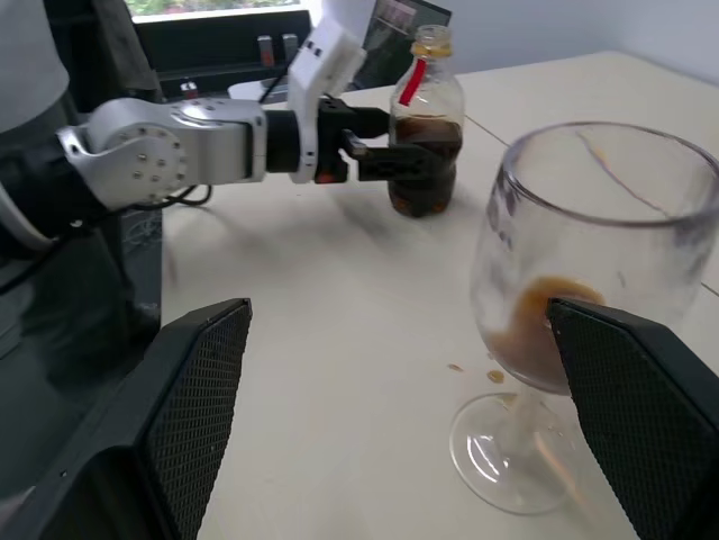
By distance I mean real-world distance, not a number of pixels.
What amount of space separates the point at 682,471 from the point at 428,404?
7.85 inches

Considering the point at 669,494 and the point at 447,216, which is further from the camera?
the point at 447,216

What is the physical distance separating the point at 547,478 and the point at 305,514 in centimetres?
12.1

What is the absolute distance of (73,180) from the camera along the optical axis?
287 mm

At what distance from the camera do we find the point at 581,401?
0.293ft

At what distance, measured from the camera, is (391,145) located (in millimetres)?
376

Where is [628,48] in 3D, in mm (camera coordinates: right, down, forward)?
(453, -369, 720)

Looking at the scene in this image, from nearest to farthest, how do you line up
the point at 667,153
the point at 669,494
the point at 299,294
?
the point at 669,494 < the point at 667,153 < the point at 299,294

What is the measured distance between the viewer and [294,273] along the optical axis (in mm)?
347

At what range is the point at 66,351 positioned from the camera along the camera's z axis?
840 mm

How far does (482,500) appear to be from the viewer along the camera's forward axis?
0.705 ft

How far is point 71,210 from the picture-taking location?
0.30 m

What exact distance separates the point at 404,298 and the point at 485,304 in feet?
0.52

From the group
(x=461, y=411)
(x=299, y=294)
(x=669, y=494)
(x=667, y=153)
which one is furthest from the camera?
(x=299, y=294)

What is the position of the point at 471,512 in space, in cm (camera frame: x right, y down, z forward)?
(5.6, 11.5, 21.1)

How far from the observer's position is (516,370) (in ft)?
0.54

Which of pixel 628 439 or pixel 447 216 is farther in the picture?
pixel 447 216

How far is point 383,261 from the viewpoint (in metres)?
0.35

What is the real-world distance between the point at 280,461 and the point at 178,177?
205mm

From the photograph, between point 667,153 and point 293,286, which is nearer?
point 667,153

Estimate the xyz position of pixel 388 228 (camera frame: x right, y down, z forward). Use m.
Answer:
(0.030, -0.038, 0.388)

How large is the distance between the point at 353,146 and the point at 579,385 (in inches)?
10.93

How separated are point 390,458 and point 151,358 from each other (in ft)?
0.62
